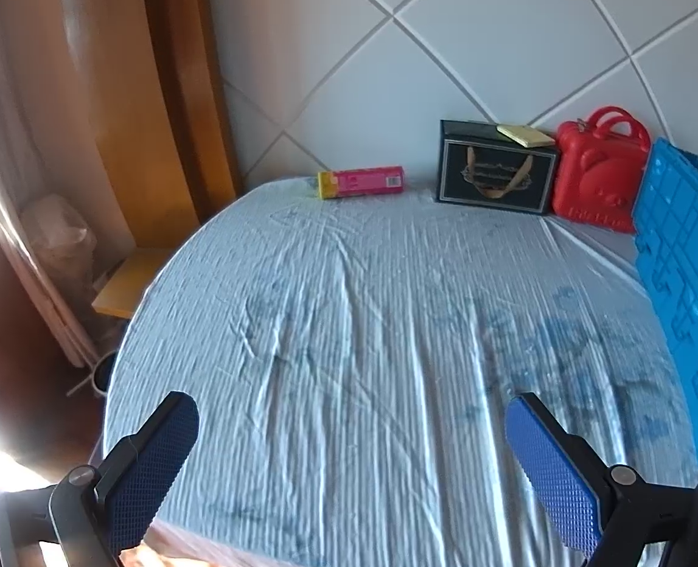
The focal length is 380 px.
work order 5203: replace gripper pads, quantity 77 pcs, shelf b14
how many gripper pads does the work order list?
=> 77 pcs
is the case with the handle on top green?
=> no, it's red
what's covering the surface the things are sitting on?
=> a wrinkled light blue cloth
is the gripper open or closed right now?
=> the gripper is open, with its two fingers wide apart.
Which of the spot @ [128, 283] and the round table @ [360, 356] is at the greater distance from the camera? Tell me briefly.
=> The spot @ [128, 283], it's more distant.
